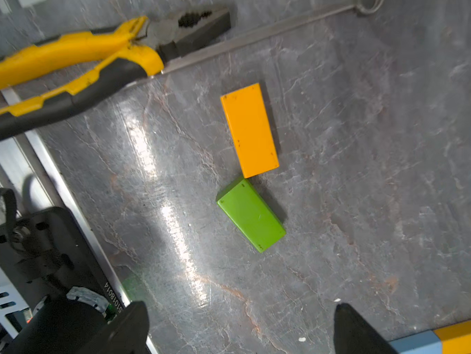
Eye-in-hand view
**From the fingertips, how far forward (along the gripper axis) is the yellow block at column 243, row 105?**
11.1 cm

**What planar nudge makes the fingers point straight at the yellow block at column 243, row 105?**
0.4 cm right and 6.0 cm up

